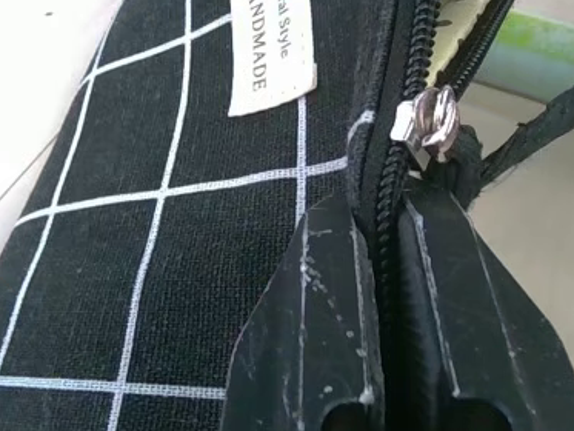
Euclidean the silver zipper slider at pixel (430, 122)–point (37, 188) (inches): 5.2
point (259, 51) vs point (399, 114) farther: point (259, 51)
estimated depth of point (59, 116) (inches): 7.9
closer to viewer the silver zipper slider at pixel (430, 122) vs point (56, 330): silver zipper slider at pixel (430, 122)
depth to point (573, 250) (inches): 5.9
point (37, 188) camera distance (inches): 7.0
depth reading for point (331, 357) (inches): 2.4
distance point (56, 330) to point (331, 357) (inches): 4.0
